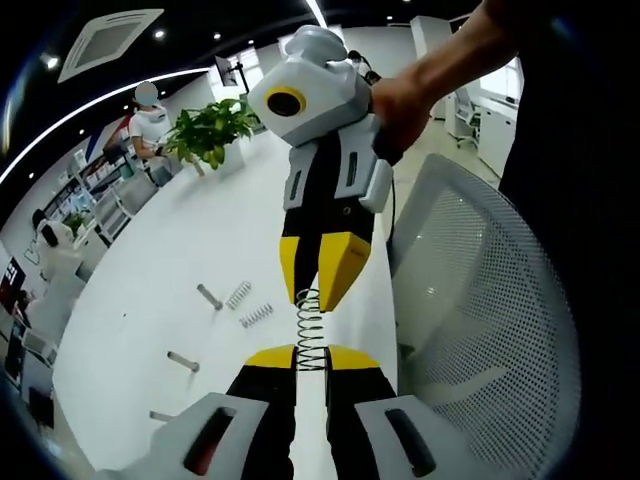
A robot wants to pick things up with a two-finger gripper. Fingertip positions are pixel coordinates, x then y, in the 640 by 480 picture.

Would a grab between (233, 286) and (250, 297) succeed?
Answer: Yes

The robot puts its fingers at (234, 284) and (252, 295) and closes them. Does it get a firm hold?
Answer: Yes

